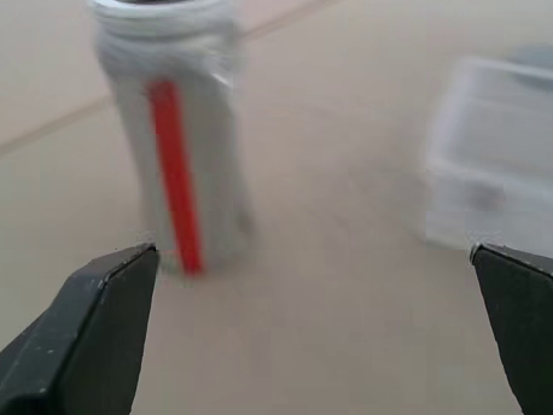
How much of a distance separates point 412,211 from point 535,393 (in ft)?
0.468

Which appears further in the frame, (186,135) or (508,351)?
(186,135)

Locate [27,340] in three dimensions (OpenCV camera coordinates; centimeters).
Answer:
(-3.4, 1.8, 6.3)

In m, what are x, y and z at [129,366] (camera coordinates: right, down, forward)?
(-0.025, 0.027, 0.079)

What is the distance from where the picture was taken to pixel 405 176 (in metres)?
0.234

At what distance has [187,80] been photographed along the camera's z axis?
5.82 inches

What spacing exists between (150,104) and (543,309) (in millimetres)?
123

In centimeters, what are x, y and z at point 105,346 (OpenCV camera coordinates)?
(-2.6, 2.1, 7.0)

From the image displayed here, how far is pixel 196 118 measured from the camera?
0.158 metres

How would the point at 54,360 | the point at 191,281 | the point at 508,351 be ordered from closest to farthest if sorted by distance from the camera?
the point at 54,360, the point at 508,351, the point at 191,281

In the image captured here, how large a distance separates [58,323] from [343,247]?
147mm

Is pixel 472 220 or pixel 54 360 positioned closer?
pixel 54 360

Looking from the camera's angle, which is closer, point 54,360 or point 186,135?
point 54,360

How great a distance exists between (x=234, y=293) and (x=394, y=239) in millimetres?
72

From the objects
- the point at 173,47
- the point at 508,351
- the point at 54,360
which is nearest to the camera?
the point at 54,360

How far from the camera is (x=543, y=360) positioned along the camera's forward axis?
76mm

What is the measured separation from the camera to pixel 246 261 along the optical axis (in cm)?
19.6

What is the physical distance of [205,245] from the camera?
0.194 meters

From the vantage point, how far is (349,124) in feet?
0.891

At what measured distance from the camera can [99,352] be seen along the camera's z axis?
68 mm

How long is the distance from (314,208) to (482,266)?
0.402ft

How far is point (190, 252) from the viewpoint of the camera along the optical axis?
19.3 cm
